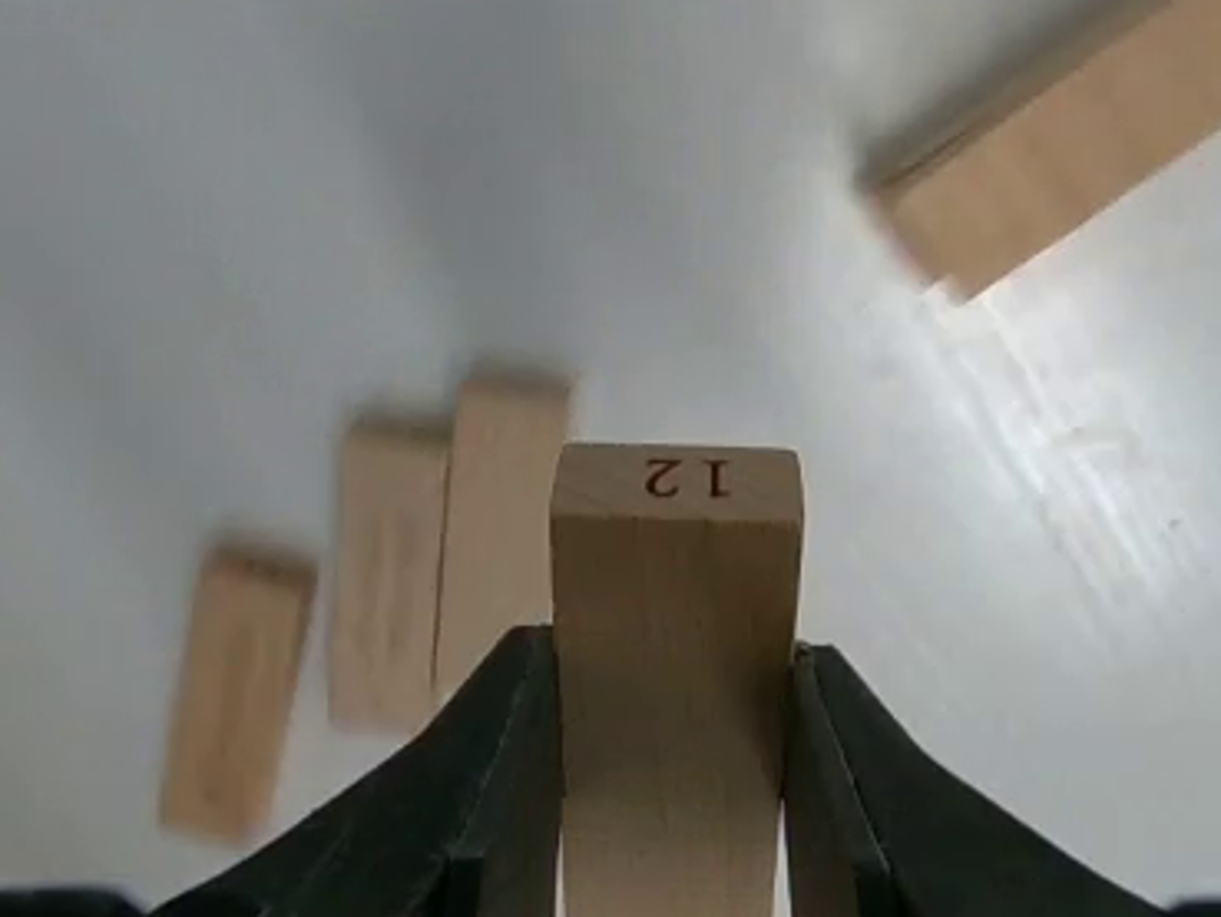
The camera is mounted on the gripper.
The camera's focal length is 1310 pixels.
<question>Looking at the light-tan wood block at (253, 600), how wide is it (centimeters)? Number only.</question>
<answer>2.6</answer>
<question>What distance is the light-tan wood block at (253, 600) from the camera at (centimeters)? Number only.</question>
<answer>30.2</answer>
